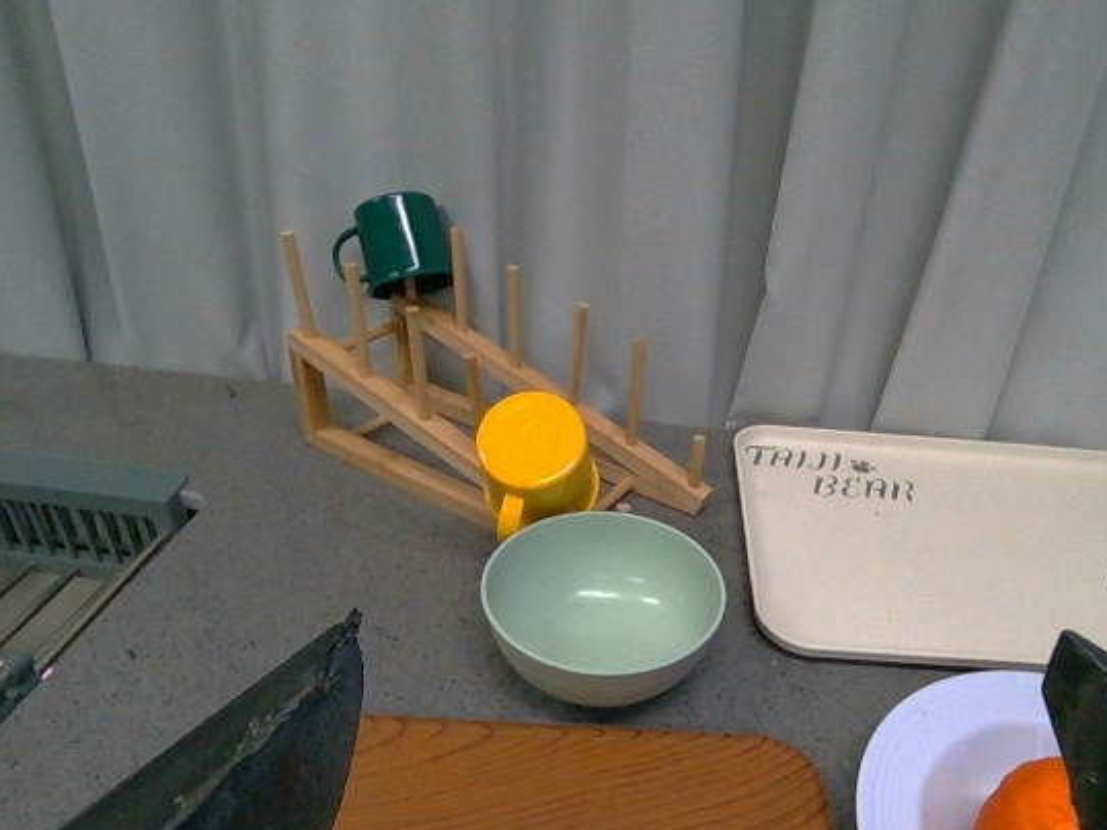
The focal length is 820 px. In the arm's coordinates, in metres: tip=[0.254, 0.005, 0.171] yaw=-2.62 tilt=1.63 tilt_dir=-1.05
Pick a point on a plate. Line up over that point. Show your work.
Plate: at (939, 755)
Going straight down, the gripper lands: below the picture
Offset right in the picture ≈ 0.161 m
Offset up in the picture ≈ 0.232 m
Picture right, in the arm's axes = (cos(yaw), sin(yaw)) = (cos(-2.62), sin(-2.62)) = (-0.867, -0.498)
Picture up, in the arm's axes = (-sin(yaw), cos(yaw)) = (0.498, -0.867)
Move = offset right · picture right + offset up · picture up = 0.161 · (-0.867, -0.498) + 0.232 · (0.498, -0.867) = (-0.024, -0.281) m
Target = tip + move = (0.254, 0.005) + (-0.024, -0.281) = (0.230, -0.276) m
Length of the move = √((-0.024)² + (-0.281)²) = 0.282 m
Already lined up (within 0.02 m)? 0.282 ≥ 0.02, so no
